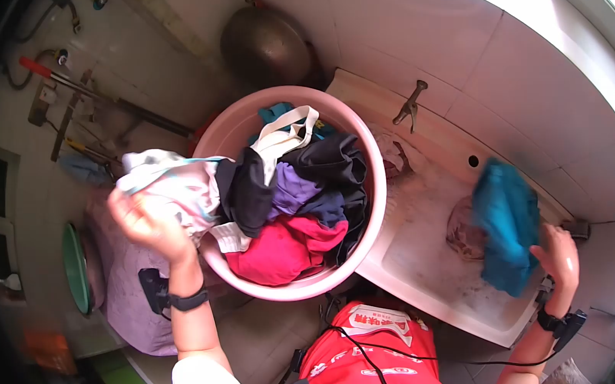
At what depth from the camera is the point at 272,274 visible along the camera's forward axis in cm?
42.7

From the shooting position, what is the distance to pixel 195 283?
280mm

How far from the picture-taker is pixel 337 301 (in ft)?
2.825

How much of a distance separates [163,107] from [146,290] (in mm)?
851

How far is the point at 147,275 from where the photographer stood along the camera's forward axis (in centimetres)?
26.6

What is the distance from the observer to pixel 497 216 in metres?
0.330

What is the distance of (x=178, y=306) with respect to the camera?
27.0 centimetres

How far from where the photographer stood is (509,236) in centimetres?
32.5

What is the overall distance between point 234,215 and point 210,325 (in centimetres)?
21.0

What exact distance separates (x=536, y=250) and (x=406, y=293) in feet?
1.221

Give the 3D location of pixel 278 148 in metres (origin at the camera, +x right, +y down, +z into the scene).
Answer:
(-0.057, -0.083, 0.449)

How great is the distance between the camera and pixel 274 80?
0.684m

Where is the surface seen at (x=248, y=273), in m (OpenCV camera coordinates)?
(-0.117, 0.161, 0.437)

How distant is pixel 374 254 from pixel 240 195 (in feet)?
1.302

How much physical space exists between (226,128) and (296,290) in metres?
0.396

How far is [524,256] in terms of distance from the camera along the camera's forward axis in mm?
334

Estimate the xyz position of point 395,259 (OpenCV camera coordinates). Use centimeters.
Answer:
(26.2, 20.8, 65.8)
